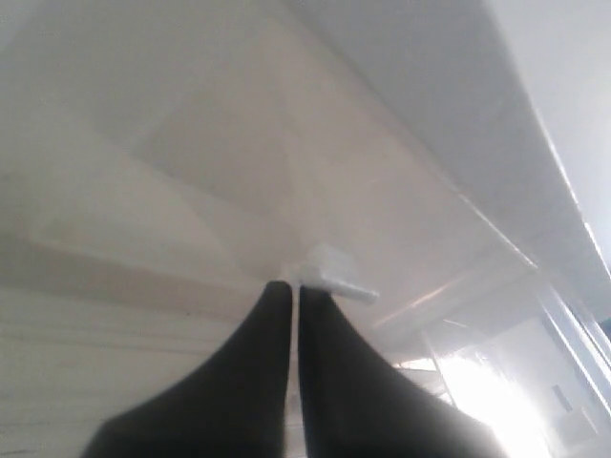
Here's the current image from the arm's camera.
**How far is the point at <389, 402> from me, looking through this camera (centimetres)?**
Roughly 6.4 centimetres from the viewpoint.

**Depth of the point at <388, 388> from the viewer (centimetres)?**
Looks like 6.9 centimetres.

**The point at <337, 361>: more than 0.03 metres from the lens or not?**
yes

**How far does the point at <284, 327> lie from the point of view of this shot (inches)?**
The point at <284, 327> sits about 3.6 inches away.

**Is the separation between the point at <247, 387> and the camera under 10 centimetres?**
yes

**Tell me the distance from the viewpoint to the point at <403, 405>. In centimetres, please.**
Somewhere near 6.3 centimetres.

